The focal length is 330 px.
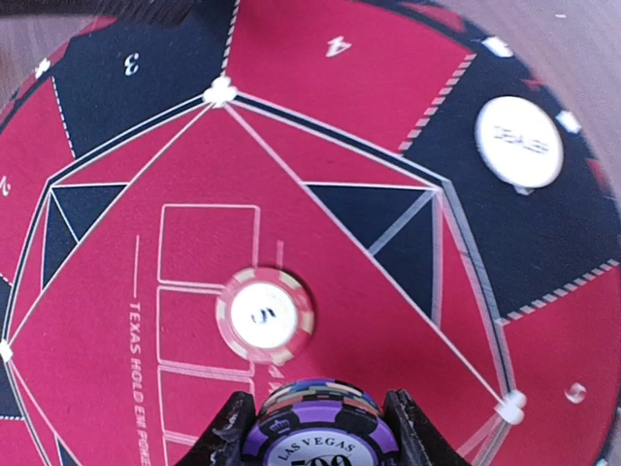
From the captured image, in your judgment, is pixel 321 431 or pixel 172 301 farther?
pixel 172 301

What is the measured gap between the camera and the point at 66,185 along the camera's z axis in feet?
0.471

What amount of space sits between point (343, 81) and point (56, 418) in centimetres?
24.2

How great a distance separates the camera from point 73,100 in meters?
0.150

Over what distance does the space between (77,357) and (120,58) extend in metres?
0.168

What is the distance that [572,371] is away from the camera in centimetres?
12.3

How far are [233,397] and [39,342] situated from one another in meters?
0.140

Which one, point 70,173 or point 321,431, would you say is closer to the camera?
point 321,431

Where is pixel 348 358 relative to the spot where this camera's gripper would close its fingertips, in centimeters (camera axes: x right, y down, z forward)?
(1.2, -0.2, 3.7)

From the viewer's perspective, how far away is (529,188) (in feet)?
0.444

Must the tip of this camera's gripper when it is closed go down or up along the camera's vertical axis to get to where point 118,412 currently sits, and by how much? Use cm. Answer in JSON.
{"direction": "down", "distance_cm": 3.6}

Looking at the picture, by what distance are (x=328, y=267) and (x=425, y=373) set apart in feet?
0.205

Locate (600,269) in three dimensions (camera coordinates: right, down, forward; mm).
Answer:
(151, 21, 129)

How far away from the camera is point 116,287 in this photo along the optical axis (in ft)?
0.446

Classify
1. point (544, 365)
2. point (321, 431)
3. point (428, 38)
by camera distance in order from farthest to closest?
1. point (428, 38)
2. point (544, 365)
3. point (321, 431)

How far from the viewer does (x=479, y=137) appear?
138mm

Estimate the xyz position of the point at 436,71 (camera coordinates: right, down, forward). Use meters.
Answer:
(0.060, -0.079, 0.144)

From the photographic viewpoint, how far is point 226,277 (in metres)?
0.135

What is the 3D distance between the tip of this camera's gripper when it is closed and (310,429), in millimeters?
29

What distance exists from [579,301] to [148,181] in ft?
0.726

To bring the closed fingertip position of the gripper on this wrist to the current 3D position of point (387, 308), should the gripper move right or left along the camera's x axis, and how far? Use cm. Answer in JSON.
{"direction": "right", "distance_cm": 2.8}

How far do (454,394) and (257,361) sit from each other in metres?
0.088

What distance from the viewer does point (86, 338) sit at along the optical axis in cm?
13.3

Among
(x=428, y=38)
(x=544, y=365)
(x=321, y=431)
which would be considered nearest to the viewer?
(x=321, y=431)

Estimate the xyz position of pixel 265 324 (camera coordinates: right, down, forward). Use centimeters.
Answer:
(-2.0, 3.8, 13.0)

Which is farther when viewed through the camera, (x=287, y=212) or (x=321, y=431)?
(x=287, y=212)

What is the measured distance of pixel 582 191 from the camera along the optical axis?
0.134m
